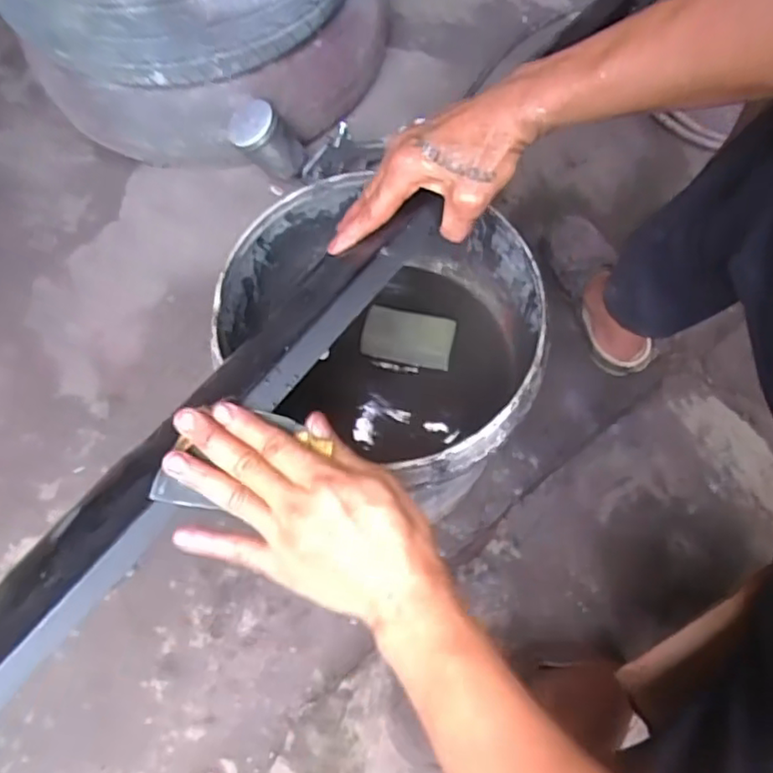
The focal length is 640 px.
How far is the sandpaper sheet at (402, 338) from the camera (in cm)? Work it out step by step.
Edge pixels: (361, 332), (452, 349)
True size ≈ 10.1 cm
Apparent size = √((452 - 361)² + (349 - 332)²) = 93 px
Distance from the camera = focal length · true size / apparent size = 640 · 10.1 / 93 = 69.5 cm
